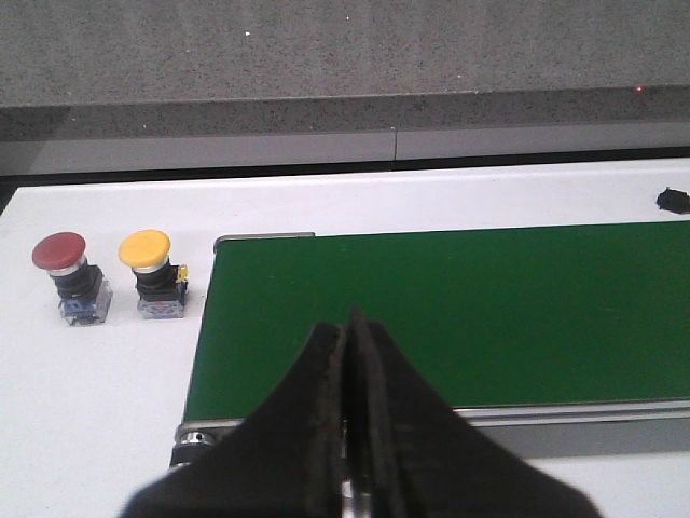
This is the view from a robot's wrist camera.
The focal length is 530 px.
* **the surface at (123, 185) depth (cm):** 57.8
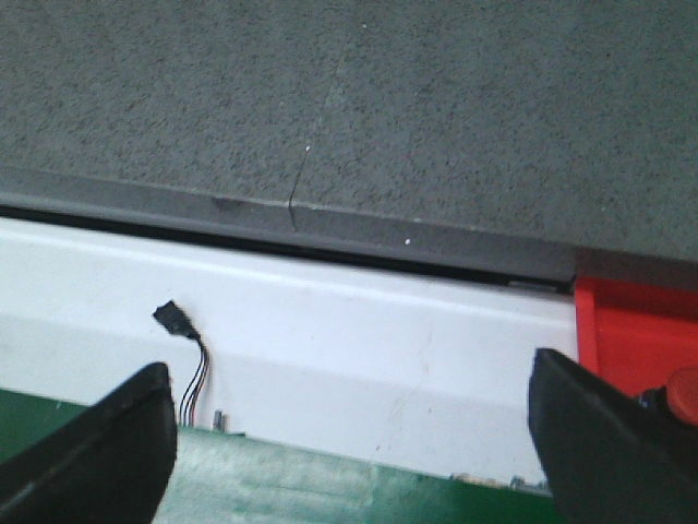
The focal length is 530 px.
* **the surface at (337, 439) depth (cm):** 38.5
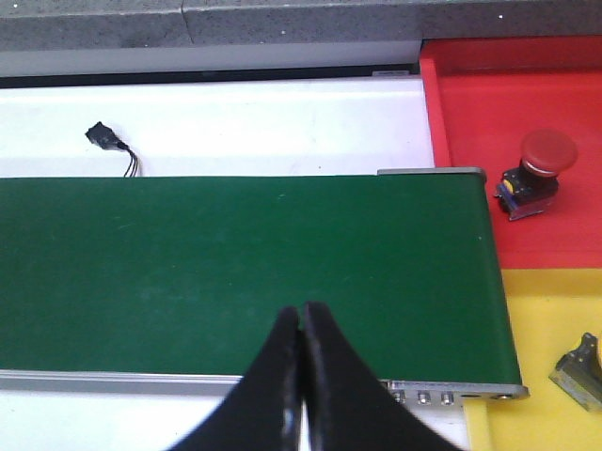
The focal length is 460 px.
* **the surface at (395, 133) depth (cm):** 44.5
